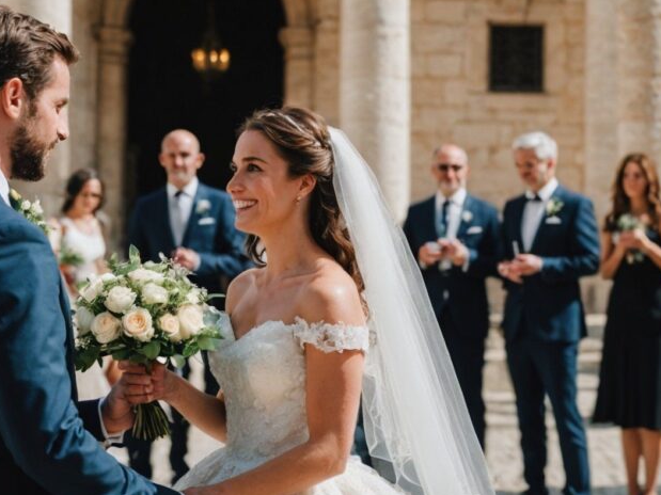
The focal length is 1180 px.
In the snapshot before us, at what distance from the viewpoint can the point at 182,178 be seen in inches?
326

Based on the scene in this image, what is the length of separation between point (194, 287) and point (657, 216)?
5516 mm

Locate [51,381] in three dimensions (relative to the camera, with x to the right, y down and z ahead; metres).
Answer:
(-0.62, 0.30, 2.61)

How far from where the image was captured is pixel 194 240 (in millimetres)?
8330

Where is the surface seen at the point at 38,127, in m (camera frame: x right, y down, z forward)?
(-0.70, -0.29, 2.83)

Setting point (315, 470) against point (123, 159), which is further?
point (123, 159)

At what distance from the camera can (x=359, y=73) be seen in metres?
13.8

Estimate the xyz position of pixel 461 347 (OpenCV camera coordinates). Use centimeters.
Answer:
(91, 70, 824)

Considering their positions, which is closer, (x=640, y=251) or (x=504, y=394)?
(x=640, y=251)

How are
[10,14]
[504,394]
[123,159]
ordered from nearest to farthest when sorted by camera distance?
[10,14] → [504,394] → [123,159]

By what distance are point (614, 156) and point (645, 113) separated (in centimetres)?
169

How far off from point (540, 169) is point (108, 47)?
11241mm

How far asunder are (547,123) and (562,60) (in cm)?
101

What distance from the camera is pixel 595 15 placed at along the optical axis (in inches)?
645

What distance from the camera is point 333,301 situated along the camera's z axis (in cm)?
332

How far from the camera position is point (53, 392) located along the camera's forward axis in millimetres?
2604

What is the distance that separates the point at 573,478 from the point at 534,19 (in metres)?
12.2

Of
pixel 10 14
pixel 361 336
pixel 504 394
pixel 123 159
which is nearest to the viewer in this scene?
pixel 10 14

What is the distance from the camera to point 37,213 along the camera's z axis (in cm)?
331

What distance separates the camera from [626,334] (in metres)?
8.20

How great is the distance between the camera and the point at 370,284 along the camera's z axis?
3.65 m

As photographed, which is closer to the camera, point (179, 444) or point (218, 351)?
point (218, 351)

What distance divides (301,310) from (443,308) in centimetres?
500
